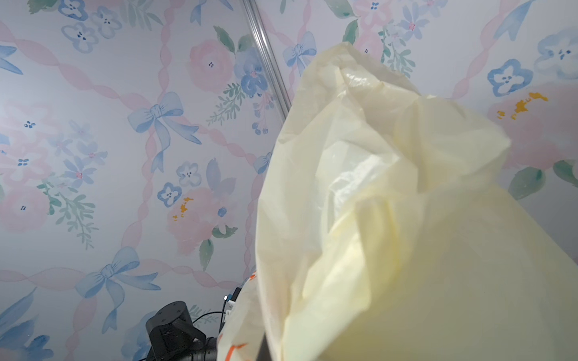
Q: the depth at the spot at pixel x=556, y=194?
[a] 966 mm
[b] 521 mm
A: b
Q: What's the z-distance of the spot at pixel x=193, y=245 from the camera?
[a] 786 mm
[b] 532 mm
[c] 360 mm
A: a
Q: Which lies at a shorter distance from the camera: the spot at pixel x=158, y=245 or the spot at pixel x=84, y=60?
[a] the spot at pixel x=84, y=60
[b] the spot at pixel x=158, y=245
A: a
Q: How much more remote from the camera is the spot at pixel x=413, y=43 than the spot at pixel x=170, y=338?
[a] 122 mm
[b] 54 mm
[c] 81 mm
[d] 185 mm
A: d
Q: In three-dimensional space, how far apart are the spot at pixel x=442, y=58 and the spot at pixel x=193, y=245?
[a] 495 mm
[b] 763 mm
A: b
